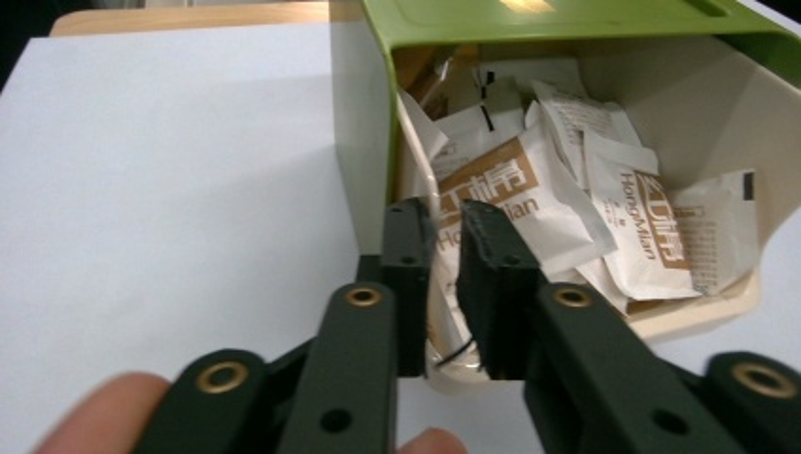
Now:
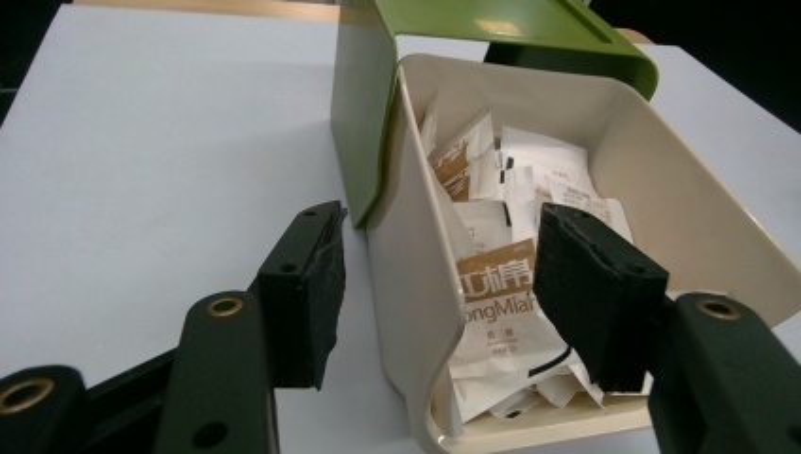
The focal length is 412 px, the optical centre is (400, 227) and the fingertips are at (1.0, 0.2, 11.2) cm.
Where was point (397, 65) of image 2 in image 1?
[395, 91]
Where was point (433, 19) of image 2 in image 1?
[448, 16]
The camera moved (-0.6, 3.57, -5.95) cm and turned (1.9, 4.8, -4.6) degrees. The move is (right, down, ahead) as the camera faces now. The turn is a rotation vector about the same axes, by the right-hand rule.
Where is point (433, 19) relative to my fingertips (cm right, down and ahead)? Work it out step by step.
Match in image 1: (448, 16)
Lens distortion: small
Without the rotation = (448, 16) rotated by (-1.9, -4.8, 4.6) degrees = (429, 38)
Disparity in y = 38 − 19 = 19 px
Pixels from centre = 38 − 227 = -189 px
Depth = (focal length × move down − pixels from centre × move ahead) / disparity = (412 × 3.57 − (-189) × (-5.95)) / 19 = (1470.84 − 1124.55) / 19 = 346.29 / 19 = 18.2 cm
Right of the camera = (x − centre x) × depth / focal length = (433 − 400) × 18.2 / 412 = 1.5 cm
Down from the camera = (y − centre y) × depth / focal length = (19 − 227) × 18.2 / 412 = -9.2 cm
From the fingertips = (right, down, depth) − fingertips = (1.5, -9.2, 18.2) − (1.0, 0.2, 11.2) = (0.5, -9.4, 7.0) cm
Between the fingers? no
